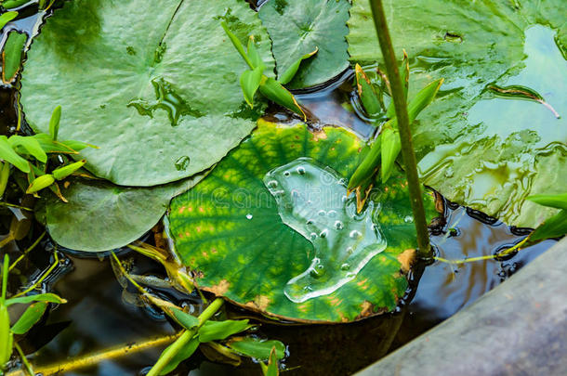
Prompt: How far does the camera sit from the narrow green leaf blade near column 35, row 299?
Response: 20.7 inches.

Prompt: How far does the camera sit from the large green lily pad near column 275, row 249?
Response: 21.3 inches.

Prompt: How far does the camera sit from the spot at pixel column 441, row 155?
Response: 22.4 inches.

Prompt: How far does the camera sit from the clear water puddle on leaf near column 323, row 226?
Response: 21.8 inches.

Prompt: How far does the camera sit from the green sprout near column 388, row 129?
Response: 21.1 inches.

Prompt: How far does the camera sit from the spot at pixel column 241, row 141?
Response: 22.9 inches.

